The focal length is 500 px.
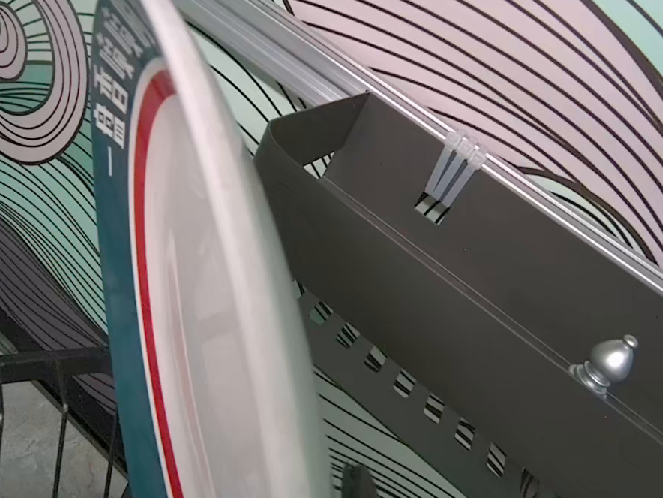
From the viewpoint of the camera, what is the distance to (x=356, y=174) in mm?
291

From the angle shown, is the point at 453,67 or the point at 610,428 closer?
the point at 610,428

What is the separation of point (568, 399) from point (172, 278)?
12.4cm

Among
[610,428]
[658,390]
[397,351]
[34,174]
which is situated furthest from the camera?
[34,174]

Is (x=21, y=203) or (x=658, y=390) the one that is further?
(x=21, y=203)

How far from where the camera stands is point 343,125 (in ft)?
0.87

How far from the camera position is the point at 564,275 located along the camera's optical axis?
0.26m

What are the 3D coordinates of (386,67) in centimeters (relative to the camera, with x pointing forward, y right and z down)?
(30.3, 3.4, -10.5)

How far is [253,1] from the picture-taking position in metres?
0.30

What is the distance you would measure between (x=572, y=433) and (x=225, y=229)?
0.444ft

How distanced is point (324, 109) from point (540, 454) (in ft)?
0.50

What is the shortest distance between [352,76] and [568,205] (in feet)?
0.46

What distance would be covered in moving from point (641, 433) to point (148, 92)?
0.16 m

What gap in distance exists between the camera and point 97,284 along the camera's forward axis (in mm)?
481

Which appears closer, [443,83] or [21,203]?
[443,83]

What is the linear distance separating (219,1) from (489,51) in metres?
0.16

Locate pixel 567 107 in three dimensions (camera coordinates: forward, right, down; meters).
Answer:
(0.271, 0.127, -0.072)

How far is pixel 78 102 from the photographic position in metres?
0.42

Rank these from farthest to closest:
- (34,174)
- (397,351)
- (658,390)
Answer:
(34,174)
(658,390)
(397,351)

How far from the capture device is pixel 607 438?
0.15m

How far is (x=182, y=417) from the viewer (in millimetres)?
170

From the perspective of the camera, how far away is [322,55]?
279 millimetres

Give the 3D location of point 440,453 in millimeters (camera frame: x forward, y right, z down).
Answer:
(182, 38, 65)
